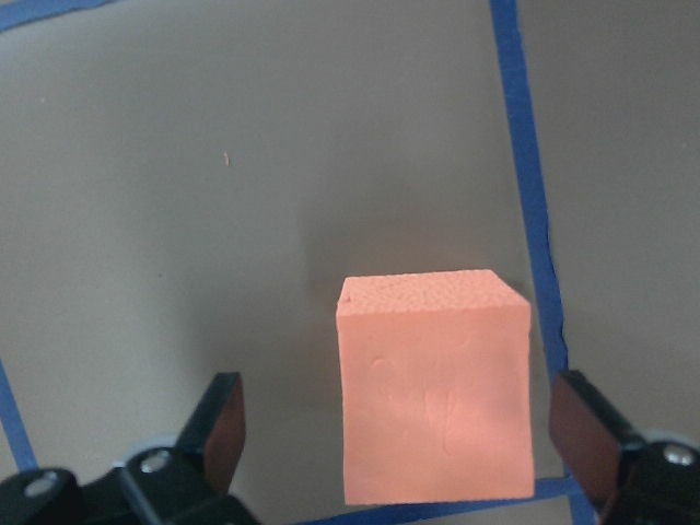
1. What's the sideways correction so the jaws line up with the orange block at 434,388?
1.2 cm to the right, more or less.
